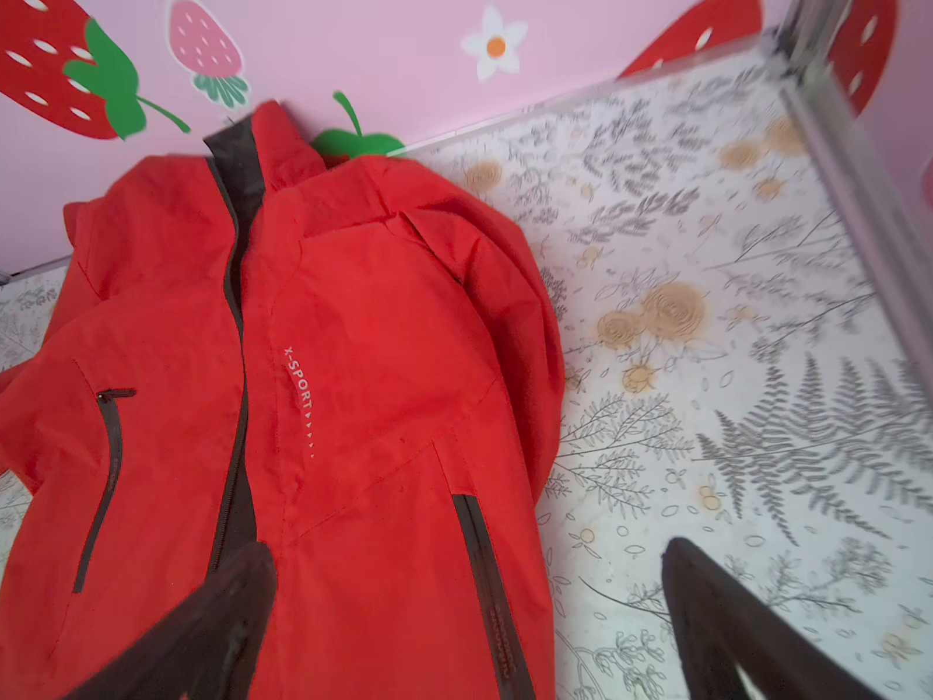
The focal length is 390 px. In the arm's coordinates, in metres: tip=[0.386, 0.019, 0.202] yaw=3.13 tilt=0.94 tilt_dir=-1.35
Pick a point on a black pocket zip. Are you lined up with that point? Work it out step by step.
Black pocket zip: pixel (513, 676)
Spot straight below the gripper: (554, 556)
Error right in the picture ≈ -0.024 m
Error up in the picture ≈ -0.055 m
Picture right, in the arm's axes = (cos(yaw), sin(yaw)) = (cos(3.13), sin(3.13)) = (-1.000, 0.012)
Picture up, in the arm's axes = (-sin(yaw), cos(yaw)) = (-0.012, -1.000)
Move = error right · picture right + error up · picture up = -0.024 · (-1.000, 0.012) + (-0.055) · (-0.012, -1.000) = (0.025, 0.055) m
Target = tip + move = (0.386, 0.019) + (0.025, 0.055) = (0.411, 0.074) m
Length of the move = √(0.025² + 0.055²) = 0.060 m
Lined up (within 0.02 m)? 0.060 ≥ 0.02, so no
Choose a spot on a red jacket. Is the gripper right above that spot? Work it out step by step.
Red jacket: pixel (295, 375)
Spot straight below the gripper: (554, 556)
Error right in the picture ≈ -0.202 m
Error up in the picture ≈ 0.128 m
Picture right, in the arm's axes = (cos(yaw), sin(yaw)) = (cos(3.13), sin(3.13)) = (-1.000, 0.012)
Picture up, in the arm's axes = (-sin(yaw), cos(yaw)) = (-0.012, -1.000)
Move = error right · picture right + error up · picture up = -0.202 · (-1.000, 0.012) + 0.128 · (-0.012, -1.000) = (0.200, -0.130) m
Target = tip + move = (0.386, 0.019) + (0.200, -0.130) = (0.586, -0.111) m
Length of the move = √(0.200² + (-0.130)²) = 0.239 m
Lined up (within 0.02 m)? 0.239 ≥ 0.02, so no
